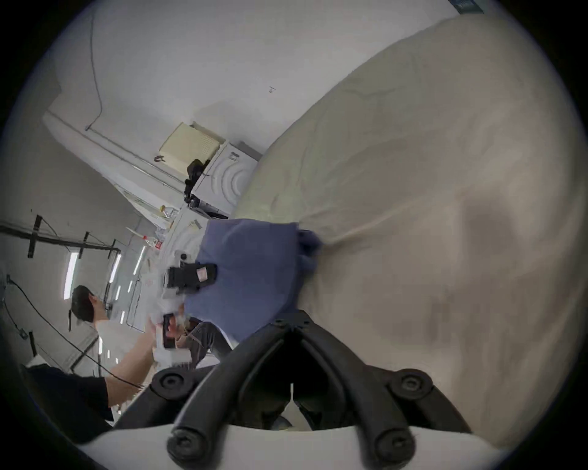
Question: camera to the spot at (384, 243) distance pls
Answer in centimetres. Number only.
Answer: 14.3

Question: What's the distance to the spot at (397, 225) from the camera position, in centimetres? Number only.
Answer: 13.8

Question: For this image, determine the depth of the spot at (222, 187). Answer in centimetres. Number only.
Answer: 120.0

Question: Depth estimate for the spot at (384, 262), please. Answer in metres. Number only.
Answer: 0.134

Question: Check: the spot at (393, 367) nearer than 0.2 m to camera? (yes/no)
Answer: Yes.

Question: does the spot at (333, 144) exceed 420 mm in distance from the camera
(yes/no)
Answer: No.

